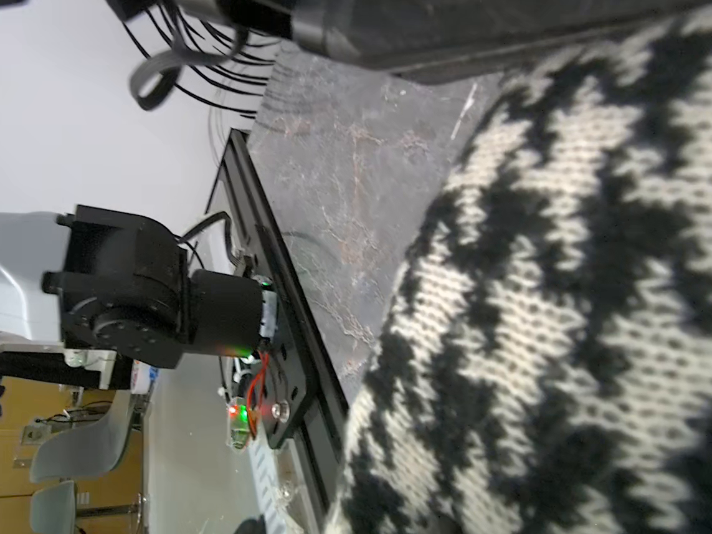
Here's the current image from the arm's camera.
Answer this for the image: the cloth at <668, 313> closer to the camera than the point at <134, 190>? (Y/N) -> Y
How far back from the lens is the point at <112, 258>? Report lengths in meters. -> About 0.250 m
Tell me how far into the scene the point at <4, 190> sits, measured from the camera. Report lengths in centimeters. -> About 53.0 cm
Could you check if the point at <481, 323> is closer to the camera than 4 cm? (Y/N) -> N
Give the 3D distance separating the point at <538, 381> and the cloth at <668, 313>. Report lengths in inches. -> About 0.9 in
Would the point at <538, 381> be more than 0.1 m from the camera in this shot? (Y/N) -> N
